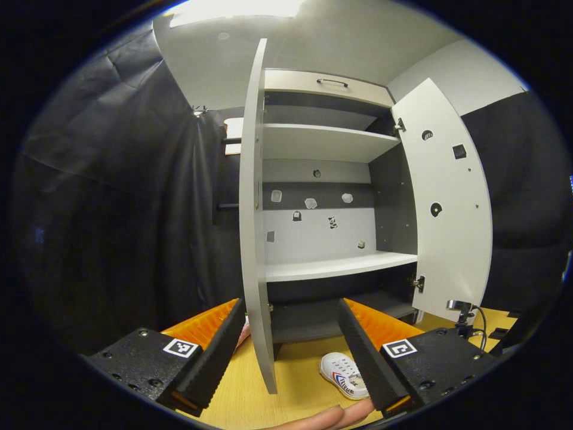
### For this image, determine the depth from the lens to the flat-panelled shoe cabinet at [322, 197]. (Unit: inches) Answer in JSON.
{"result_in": 30.4}

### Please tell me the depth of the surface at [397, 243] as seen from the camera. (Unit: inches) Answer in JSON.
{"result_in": 23.6}

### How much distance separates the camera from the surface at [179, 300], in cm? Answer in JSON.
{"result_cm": 68.9}

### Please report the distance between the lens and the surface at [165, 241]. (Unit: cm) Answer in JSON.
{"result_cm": 69.9}

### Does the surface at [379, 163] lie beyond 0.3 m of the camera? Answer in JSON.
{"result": true}

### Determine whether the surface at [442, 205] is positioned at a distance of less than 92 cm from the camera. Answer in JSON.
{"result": true}

